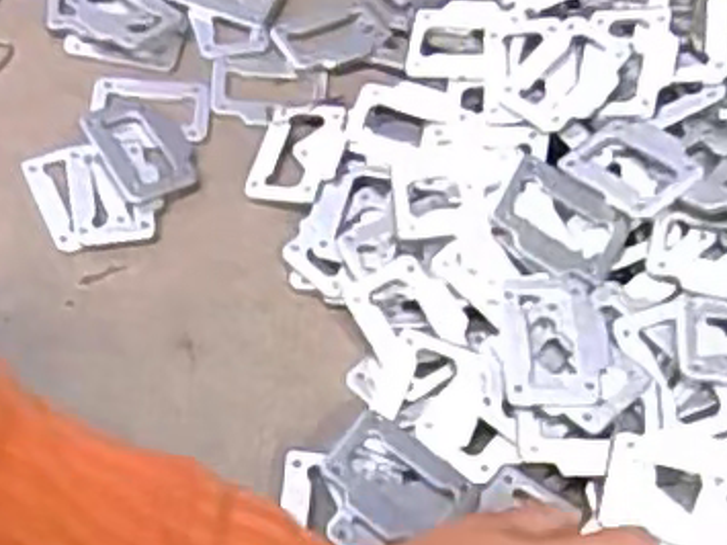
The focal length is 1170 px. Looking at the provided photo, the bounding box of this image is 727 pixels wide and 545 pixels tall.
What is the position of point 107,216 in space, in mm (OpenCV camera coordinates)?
(-107, -23, 478)

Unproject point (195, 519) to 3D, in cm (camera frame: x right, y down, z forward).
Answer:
(-4.7, 6.8, 32.0)

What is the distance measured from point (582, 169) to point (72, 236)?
0.684 ft

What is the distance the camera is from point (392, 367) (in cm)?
45.4

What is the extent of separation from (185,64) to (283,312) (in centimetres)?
13.8

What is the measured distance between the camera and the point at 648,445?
1.356 feet

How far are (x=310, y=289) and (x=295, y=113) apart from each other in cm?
8.8

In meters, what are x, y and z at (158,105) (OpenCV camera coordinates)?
(-0.092, -0.074, 0.519)

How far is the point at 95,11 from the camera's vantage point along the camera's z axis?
21.28 inches

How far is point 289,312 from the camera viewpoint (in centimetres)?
46.8

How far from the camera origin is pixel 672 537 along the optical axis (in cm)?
40.6

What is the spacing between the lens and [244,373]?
449mm

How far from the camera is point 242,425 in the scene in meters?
0.436

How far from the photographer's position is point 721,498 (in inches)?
16.04

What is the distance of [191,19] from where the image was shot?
0.546 metres

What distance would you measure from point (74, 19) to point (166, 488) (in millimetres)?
286
